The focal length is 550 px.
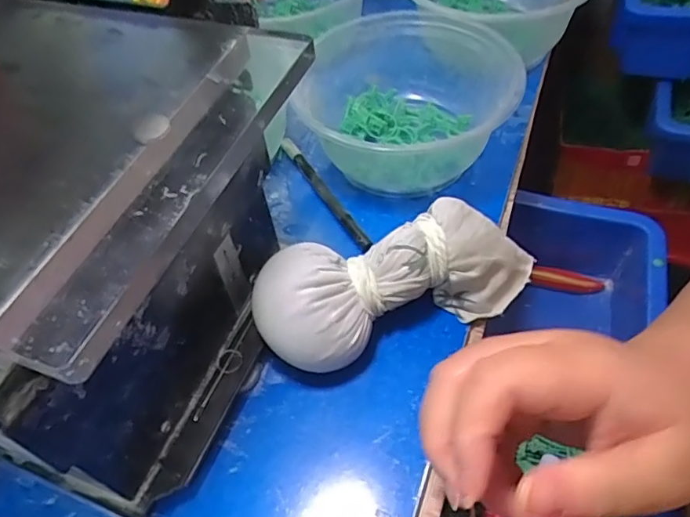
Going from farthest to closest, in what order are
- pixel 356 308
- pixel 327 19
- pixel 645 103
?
pixel 645 103, pixel 327 19, pixel 356 308

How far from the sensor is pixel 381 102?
1.274ft

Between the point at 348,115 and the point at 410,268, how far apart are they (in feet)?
0.477

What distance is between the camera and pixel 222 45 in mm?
194

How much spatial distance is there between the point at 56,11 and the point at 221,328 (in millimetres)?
154

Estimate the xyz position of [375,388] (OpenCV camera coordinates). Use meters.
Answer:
(0.015, 0.064, 0.270)

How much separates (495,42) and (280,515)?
294 mm

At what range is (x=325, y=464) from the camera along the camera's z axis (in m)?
0.252

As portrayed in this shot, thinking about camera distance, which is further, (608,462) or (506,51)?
(506,51)

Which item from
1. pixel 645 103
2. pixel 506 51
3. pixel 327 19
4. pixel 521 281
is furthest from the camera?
pixel 645 103

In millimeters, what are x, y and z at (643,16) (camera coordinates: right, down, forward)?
(261, -212, 484)

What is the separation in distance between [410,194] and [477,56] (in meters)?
0.102

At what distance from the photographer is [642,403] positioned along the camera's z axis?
17.9 cm

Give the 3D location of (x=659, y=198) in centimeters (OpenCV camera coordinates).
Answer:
(36.8, -7.0, 64.4)

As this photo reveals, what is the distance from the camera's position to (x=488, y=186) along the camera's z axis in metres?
0.348

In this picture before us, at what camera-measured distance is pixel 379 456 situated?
25.0cm

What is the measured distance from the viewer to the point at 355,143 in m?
0.290

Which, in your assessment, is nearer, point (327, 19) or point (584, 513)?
point (584, 513)

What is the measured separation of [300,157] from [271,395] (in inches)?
6.57

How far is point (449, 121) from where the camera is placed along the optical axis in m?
0.370

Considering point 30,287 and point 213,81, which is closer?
point 30,287

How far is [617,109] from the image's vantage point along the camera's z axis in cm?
71.9

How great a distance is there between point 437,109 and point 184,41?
0.220m
